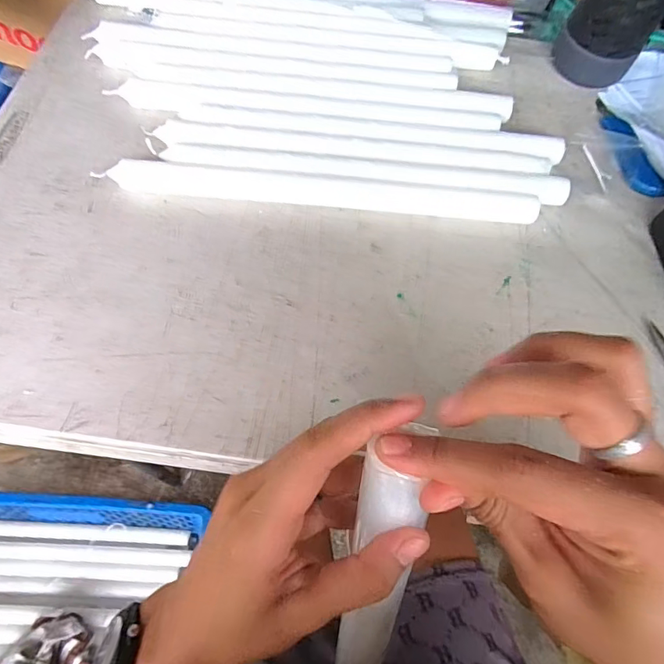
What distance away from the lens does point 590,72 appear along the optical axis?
583mm

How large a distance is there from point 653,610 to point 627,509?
1.41 inches

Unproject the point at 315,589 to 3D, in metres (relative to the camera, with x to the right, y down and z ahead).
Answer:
(-0.007, 0.102, 0.183)

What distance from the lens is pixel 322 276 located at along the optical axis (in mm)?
439

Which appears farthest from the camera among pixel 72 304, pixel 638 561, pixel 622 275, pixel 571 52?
pixel 571 52

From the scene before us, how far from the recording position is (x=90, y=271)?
0.428 meters

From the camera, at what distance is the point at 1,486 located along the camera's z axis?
1059mm

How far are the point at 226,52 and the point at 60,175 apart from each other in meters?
0.248

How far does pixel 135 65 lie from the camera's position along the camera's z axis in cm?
53.1

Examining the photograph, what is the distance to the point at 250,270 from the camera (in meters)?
0.438

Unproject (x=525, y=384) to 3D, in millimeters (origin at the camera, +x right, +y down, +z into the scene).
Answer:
(63, 17, 151)

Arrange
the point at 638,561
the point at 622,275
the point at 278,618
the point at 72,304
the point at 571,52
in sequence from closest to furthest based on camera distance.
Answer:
1. the point at 638,561
2. the point at 278,618
3. the point at 72,304
4. the point at 622,275
5. the point at 571,52

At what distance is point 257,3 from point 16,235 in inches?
16.98

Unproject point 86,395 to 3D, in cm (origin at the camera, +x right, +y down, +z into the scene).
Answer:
(-20.0, 5.2, 37.7)

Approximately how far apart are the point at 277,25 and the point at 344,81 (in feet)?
0.431

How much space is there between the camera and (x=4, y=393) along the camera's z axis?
1.239 feet

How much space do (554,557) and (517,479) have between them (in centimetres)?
4.1

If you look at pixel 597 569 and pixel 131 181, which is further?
pixel 131 181

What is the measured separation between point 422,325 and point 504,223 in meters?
0.157

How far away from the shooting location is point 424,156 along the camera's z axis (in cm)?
49.8

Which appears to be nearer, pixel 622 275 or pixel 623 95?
pixel 622 275

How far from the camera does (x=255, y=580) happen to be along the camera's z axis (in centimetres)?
17.5

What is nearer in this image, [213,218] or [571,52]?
[213,218]
